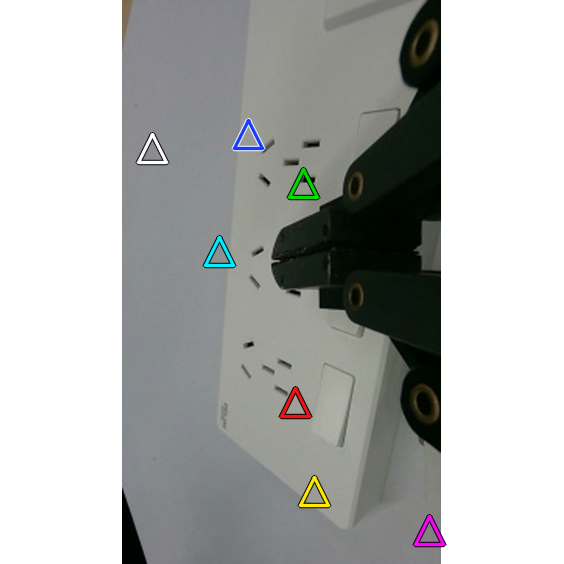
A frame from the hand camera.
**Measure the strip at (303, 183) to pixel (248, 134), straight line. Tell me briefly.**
0.039 metres

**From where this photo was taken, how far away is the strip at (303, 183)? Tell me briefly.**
About 0.129 metres from the camera.

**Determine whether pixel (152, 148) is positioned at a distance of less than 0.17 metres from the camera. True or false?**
False.

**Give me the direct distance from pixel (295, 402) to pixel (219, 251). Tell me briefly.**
Approximately 0.107 metres.

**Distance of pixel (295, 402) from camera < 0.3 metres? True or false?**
True.

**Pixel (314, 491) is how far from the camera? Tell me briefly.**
Roughly 0.134 metres.

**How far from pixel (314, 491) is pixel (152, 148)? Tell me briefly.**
Roughly 0.250 metres in a straight line.

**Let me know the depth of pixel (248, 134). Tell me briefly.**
Approximately 0.148 metres.

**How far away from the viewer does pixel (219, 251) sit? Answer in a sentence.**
The depth is 0.208 metres.

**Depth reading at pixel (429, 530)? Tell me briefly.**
Approximately 0.127 metres.

